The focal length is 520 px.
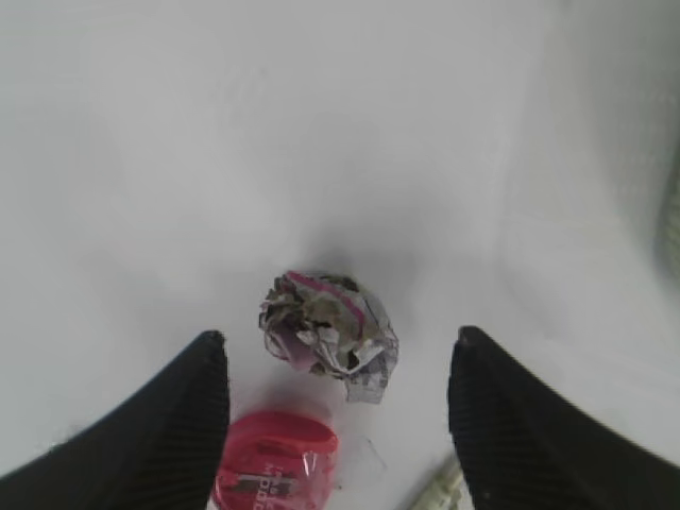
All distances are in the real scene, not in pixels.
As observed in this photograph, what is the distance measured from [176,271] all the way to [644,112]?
0.545 feet

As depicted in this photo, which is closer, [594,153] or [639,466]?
[639,466]

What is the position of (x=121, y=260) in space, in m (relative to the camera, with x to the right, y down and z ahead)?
(-0.074, 0.009, 0.175)

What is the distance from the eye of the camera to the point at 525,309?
0.18m

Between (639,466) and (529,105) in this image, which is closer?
(639,466)

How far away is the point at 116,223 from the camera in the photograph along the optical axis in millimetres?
173

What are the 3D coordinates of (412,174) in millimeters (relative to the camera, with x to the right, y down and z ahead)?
(24, -20, 176)

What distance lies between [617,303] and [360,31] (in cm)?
12.9

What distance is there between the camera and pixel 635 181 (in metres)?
0.18

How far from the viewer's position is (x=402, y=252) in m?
0.18

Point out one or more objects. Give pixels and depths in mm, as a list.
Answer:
- ball [330,335]: 154 mm

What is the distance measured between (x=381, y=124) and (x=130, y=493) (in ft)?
0.44

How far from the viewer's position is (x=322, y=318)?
151 mm

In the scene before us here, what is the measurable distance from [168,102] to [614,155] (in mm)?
150

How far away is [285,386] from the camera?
0.18 m

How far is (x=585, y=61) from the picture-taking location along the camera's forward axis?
0.569 ft

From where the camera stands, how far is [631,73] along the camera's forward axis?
175 millimetres
